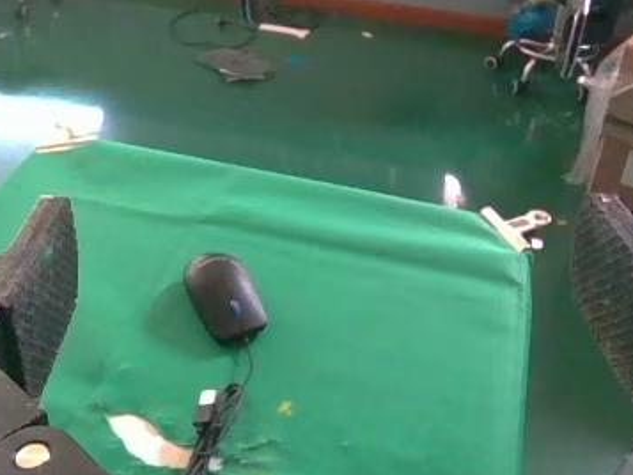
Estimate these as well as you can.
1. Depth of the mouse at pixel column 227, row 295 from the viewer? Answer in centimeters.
70.3 centimeters from the camera.
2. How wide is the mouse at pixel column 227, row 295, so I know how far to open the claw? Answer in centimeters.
Probably around 5.8 centimeters.
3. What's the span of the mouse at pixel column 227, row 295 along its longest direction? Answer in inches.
It's about 3.7 inches long.
